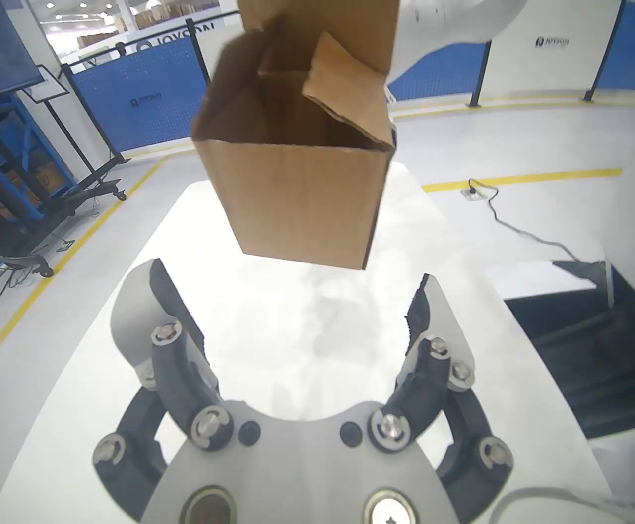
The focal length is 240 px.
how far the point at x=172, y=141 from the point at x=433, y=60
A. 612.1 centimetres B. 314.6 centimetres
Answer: B
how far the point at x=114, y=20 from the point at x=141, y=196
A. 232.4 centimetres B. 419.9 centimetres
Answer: A
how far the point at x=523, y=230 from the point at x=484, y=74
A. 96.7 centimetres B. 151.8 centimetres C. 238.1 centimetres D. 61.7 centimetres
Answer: C
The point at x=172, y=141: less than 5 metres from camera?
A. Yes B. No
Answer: A
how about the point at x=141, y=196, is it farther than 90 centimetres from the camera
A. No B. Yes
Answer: B
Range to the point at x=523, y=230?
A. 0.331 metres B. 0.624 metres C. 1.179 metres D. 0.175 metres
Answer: C
